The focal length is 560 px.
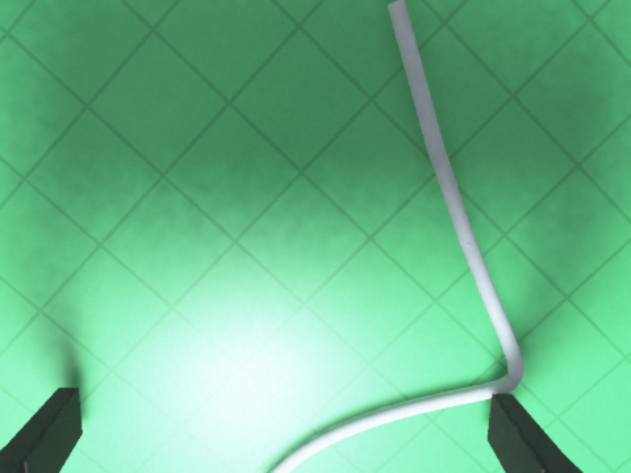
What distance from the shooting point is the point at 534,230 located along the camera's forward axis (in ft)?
0.481

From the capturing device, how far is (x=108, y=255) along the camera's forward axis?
141 mm

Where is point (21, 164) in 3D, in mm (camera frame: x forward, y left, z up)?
(135, 73, 18)

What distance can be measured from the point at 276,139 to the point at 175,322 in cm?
5.5

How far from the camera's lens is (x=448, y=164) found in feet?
0.453

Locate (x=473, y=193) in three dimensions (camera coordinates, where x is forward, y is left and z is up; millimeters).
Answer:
(144, -40, 11)

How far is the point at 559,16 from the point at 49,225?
13.5 centimetres

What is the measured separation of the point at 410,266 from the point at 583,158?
0.050 metres

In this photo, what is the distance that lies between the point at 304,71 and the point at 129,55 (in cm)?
4.2

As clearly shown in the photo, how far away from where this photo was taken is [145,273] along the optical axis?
0.143 metres

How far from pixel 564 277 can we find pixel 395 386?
2.08 inches

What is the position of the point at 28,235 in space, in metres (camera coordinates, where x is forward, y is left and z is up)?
(0.139, 0.073, 0.000)

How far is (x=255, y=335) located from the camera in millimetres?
148

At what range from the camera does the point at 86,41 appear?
0.131 meters

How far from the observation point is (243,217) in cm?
14.1

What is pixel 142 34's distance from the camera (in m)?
0.131

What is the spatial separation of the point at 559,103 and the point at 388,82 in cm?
4.2

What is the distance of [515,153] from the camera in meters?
0.142
